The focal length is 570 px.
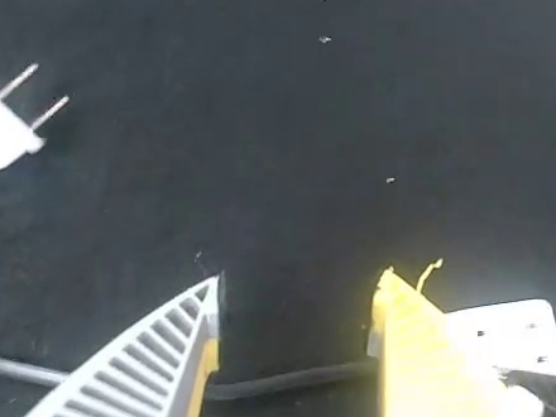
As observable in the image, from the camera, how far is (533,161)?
10.27 inches

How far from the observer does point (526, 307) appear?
0.21 m

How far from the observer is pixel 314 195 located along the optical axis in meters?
0.22

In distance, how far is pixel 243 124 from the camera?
8.68 inches

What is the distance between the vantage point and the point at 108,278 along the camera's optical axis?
184mm

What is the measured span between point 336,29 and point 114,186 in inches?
4.82

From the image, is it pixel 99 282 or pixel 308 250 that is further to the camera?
pixel 308 250

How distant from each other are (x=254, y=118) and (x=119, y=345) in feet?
0.44

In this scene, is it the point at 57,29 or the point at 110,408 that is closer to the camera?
the point at 110,408

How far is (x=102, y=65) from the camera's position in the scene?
0.21m

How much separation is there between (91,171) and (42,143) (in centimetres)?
1.8

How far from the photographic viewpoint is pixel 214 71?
225 millimetres

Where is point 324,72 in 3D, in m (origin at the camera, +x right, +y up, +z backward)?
(0.019, 0.057, -0.242)

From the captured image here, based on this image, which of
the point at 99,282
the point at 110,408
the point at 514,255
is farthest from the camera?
the point at 514,255

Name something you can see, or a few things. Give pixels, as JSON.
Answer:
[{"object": "black cord", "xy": [283, 383]}]

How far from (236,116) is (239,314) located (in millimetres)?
76

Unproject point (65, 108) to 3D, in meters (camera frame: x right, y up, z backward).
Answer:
(-0.074, 0.035, -0.200)

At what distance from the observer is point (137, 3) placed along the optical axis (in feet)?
0.74
